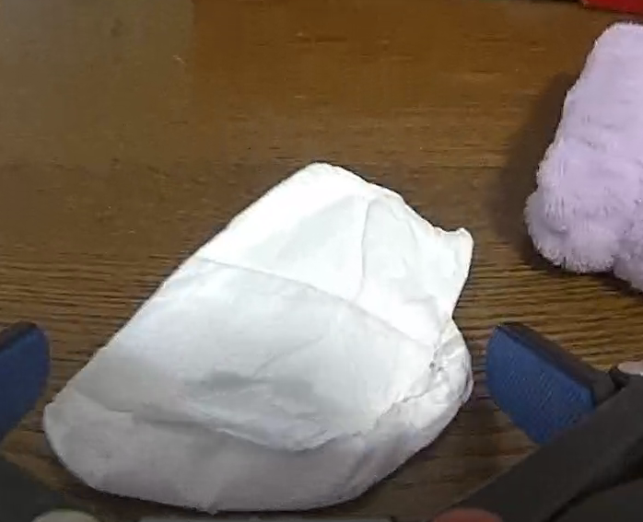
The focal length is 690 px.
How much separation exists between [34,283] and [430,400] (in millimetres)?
117

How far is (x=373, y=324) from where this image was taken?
144 millimetres

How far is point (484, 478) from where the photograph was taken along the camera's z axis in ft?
0.494

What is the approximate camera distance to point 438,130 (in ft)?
0.769

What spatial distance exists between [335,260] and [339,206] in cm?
1.8

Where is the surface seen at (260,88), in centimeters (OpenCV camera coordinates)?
(-2.3, -6.4, 25.0)

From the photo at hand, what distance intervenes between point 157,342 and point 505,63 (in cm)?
19.1

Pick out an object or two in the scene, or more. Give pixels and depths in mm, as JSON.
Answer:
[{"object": "purple rolled towel", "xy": [641, 163], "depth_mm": 163}, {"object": "white crumpled cloth", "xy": [282, 365], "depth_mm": 134}]

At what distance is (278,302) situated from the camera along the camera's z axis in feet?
0.461

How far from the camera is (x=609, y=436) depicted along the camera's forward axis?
0.270 feet

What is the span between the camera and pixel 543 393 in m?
0.118

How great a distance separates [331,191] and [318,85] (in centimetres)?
9.8

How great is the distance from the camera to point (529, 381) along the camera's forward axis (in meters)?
0.124

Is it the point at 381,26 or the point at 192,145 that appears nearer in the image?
the point at 192,145

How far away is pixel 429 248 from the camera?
169mm

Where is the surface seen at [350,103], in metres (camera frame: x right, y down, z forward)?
(0.011, -0.057, 0.244)

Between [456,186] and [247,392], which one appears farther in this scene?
[456,186]

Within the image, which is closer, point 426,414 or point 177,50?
point 426,414
